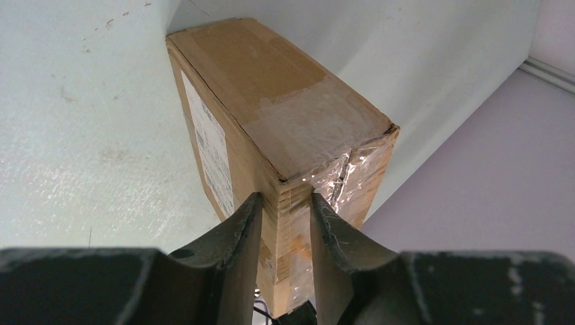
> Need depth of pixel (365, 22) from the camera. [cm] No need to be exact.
It's roughly 32cm from the lens.
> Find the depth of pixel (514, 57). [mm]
Estimated at 649mm.
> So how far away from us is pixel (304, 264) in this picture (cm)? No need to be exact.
Looks like 19cm.
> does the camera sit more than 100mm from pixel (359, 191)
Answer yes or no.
yes
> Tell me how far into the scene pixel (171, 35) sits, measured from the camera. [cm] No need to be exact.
I'd say 21cm.
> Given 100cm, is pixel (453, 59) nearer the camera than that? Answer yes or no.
yes
